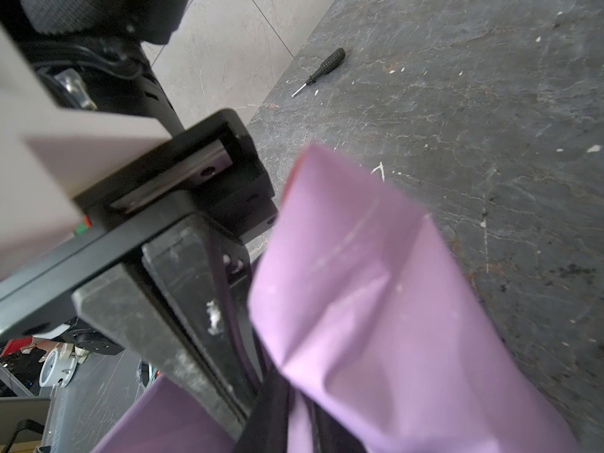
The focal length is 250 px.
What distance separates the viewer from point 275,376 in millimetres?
82

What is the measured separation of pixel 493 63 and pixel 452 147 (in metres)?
0.086

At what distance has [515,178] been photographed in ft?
0.643

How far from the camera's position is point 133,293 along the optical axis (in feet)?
0.259

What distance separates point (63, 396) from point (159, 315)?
2.696 feet

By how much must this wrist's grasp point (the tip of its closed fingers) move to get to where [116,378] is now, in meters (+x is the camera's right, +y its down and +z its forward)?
(-0.345, 0.216, 0.378)

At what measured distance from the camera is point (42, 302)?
0.252 feet

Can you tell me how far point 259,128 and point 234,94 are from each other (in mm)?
147

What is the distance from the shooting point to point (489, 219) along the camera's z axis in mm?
197

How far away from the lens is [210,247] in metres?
0.084

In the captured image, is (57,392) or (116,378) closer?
(116,378)

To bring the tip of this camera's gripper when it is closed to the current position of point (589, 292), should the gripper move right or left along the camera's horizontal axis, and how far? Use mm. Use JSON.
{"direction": "right", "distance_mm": 172}

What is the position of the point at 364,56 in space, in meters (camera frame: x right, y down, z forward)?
(0.090, -0.231, 0.370)

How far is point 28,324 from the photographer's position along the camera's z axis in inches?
3.14

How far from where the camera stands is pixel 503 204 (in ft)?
0.638

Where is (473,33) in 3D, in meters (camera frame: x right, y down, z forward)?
(0.180, -0.190, 0.268)

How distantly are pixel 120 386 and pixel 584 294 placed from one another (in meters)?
0.626

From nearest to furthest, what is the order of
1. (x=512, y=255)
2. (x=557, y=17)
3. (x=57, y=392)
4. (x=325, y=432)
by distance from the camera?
(x=325, y=432), (x=512, y=255), (x=557, y=17), (x=57, y=392)

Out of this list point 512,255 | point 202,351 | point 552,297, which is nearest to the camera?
point 202,351

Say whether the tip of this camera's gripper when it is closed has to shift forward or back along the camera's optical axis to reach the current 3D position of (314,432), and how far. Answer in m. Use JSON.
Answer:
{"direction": "back", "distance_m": 0.027}

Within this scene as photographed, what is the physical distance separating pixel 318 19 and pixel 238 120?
0.623m

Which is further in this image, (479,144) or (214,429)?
(479,144)

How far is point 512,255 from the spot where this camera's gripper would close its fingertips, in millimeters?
176

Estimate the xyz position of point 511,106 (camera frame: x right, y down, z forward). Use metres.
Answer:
(0.178, -0.095, 0.217)

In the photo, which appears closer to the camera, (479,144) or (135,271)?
(135,271)

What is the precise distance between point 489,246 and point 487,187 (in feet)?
0.156

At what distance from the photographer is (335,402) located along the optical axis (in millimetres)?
69
